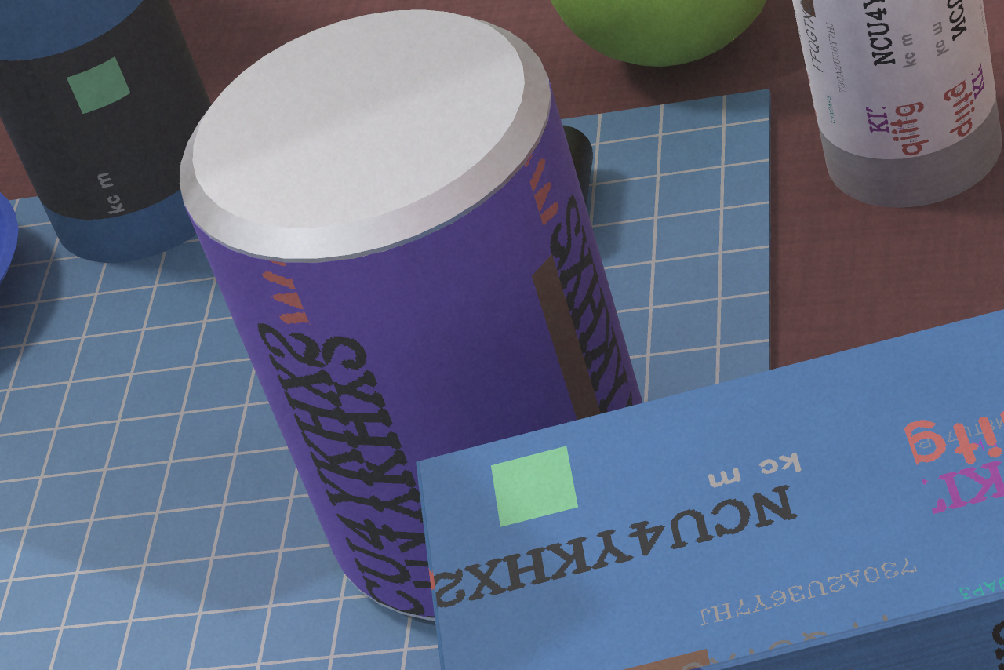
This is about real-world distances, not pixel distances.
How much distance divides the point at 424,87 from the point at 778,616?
14.4 centimetres

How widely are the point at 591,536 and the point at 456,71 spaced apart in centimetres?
11.6

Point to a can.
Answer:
(403, 265)

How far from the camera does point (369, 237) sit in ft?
1.475

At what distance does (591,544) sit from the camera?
0.399 m

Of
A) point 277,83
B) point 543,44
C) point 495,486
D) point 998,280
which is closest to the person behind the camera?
point 495,486

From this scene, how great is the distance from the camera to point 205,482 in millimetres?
574

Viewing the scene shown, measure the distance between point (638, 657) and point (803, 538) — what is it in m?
0.033

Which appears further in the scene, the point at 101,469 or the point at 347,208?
the point at 101,469

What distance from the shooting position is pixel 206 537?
561mm

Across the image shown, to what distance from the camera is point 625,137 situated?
63.1 cm

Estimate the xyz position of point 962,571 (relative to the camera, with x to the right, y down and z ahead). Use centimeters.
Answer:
(7.0, 3.6, 37.6)

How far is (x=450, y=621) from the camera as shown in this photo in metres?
0.394

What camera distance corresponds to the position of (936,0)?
552mm

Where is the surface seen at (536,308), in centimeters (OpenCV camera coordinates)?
(0.7, -0.5, 47.4)

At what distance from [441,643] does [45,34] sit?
0.849 ft

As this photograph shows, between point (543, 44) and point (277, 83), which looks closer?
point (277, 83)

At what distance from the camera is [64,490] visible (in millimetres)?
584
